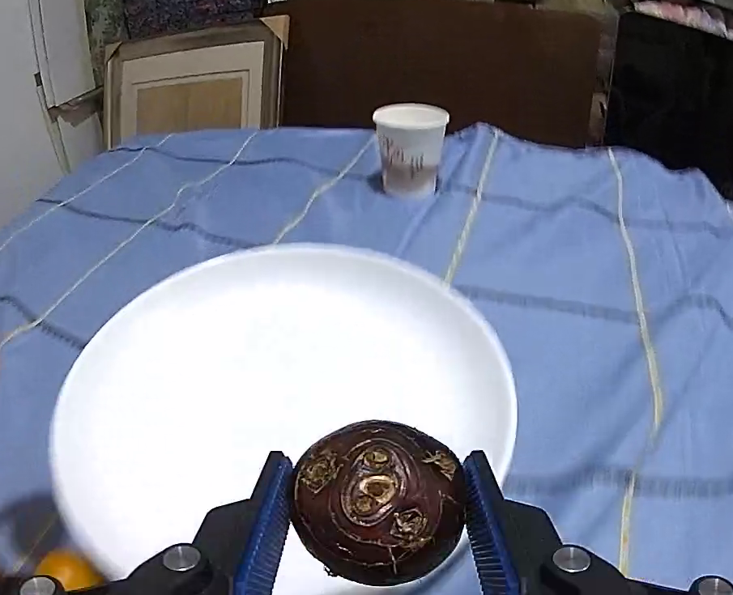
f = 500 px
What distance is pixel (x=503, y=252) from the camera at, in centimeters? 41.7
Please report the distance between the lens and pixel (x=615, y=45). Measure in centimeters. 97.1
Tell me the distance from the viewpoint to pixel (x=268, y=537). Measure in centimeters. 8.8
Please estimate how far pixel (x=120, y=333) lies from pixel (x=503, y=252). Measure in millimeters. 309
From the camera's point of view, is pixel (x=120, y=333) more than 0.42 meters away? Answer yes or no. No.
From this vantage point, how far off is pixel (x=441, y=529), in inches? 4.0
